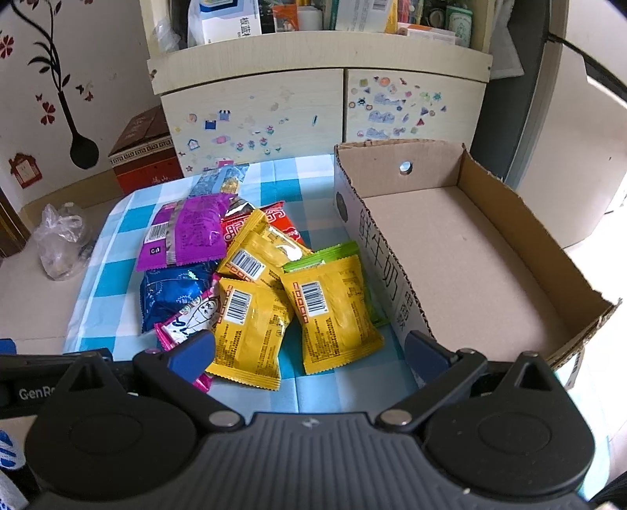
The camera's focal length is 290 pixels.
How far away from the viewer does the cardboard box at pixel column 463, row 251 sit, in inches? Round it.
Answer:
approximately 11 in
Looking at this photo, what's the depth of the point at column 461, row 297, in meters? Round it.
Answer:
approximately 0.26 m
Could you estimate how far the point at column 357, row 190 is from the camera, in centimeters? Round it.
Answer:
approximately 33 cm
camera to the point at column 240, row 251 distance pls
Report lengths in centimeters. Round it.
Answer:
approximately 25 cm
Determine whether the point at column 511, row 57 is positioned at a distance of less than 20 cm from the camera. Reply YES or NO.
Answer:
NO
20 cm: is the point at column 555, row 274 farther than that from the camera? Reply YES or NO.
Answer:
YES
